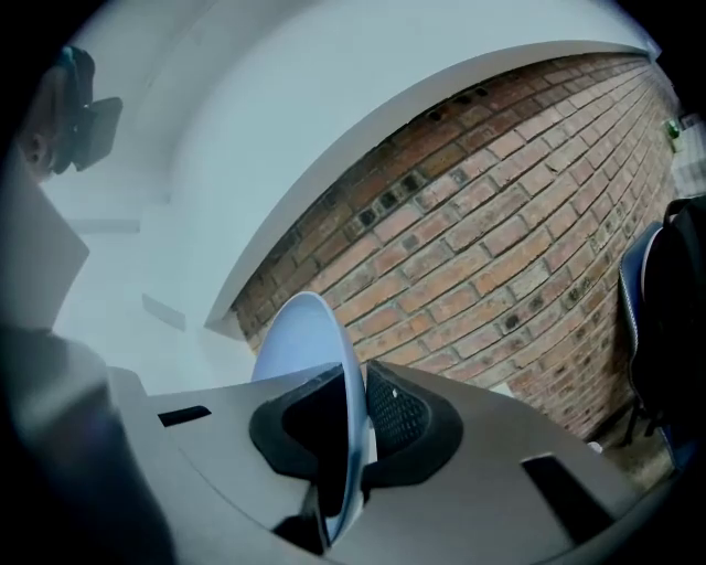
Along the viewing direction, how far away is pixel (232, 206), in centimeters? 35.8 centimeters
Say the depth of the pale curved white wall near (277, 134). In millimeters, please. 288 millimeters
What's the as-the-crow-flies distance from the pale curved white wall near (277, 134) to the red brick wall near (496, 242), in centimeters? 55.5 centimeters
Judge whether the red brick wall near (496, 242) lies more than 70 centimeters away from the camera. No
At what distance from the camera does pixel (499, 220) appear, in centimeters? 29.7 centimeters
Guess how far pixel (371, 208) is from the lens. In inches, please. 15.9 inches
